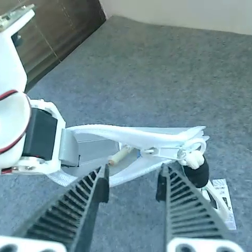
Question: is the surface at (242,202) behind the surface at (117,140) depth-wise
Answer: yes

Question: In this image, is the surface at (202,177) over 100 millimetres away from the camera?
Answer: yes

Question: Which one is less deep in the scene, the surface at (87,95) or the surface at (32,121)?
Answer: The surface at (32,121) is closer to the camera.

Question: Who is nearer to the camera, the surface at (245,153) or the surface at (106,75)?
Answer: That would be the surface at (245,153).

